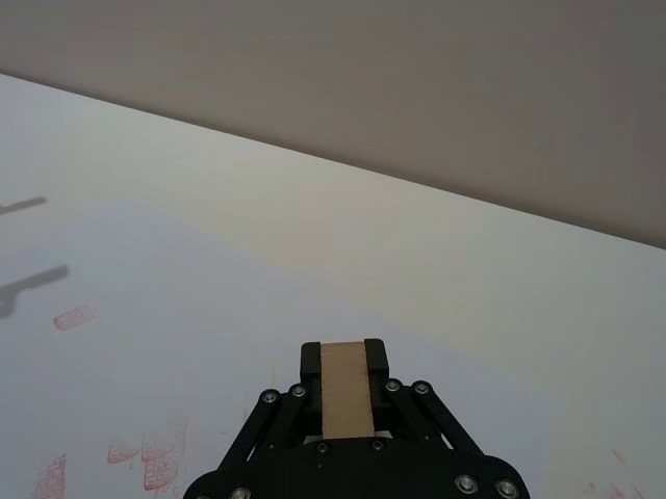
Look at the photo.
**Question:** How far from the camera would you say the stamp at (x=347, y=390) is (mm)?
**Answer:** I'd estimate 143 mm.

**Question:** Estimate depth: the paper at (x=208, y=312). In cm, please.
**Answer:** 23.2 cm or so.

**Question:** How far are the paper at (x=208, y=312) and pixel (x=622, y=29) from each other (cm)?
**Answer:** Just about 29.7 cm.

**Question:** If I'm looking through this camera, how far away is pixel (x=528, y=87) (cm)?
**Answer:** Approximately 28.6 cm.

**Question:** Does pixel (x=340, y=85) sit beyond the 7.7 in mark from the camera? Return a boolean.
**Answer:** true

